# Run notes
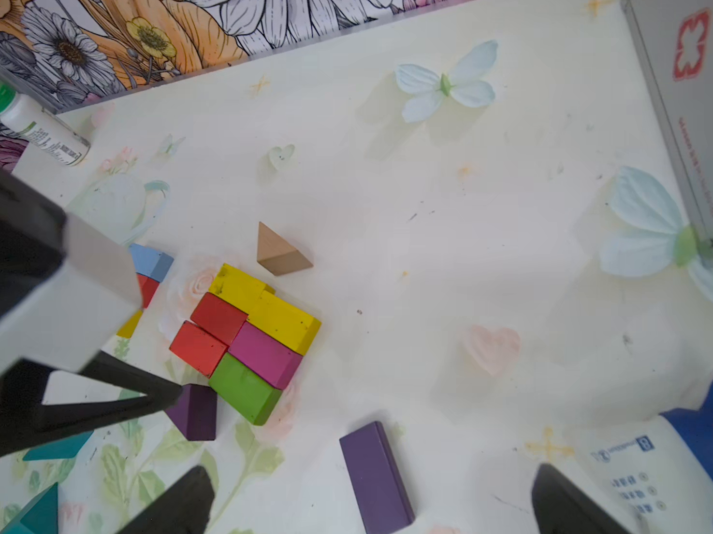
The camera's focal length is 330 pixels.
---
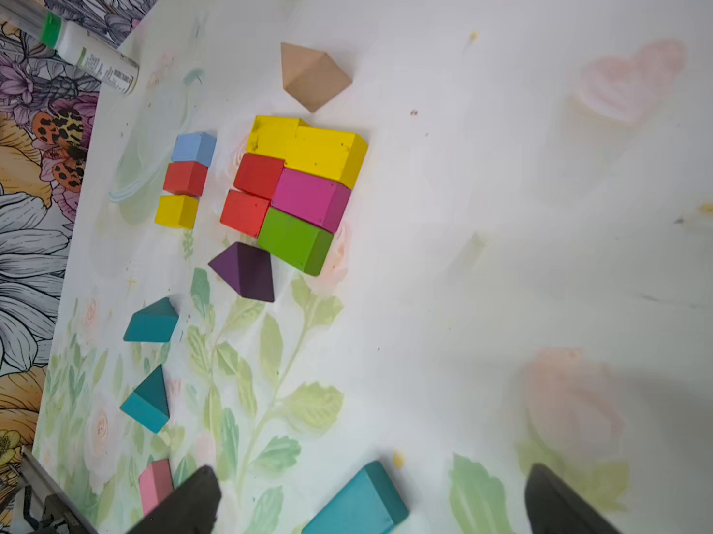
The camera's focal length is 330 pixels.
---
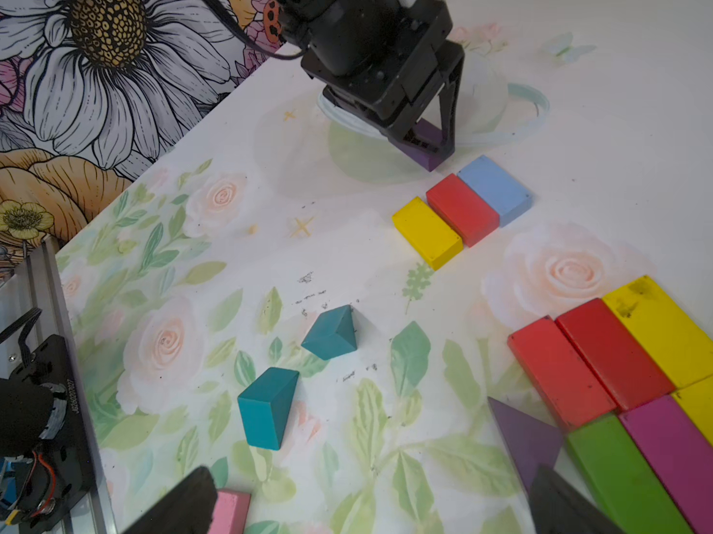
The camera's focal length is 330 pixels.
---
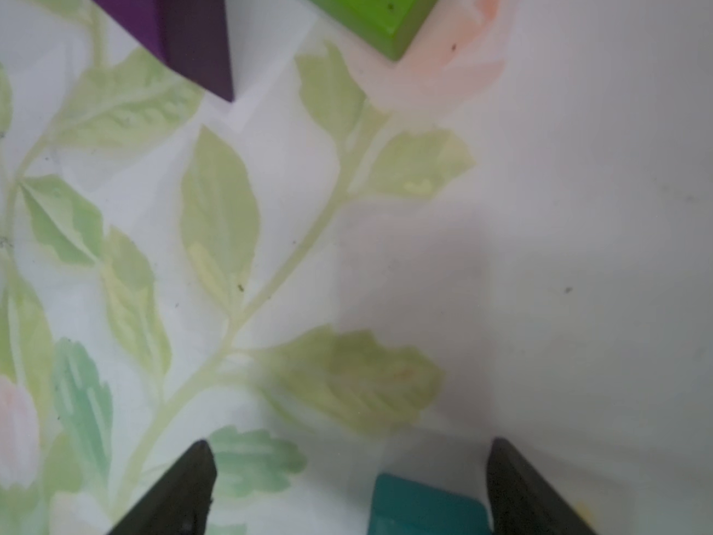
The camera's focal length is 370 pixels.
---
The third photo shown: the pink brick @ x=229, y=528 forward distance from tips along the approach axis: 7 cm
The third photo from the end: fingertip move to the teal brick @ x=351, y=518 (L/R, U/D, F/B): 1 cm to the left, 9 cm down, 4 cm forward
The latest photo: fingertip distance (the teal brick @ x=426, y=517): 2 cm
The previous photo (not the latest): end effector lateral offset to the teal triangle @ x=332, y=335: 3 cm to the left
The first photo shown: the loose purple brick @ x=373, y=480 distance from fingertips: 13 cm
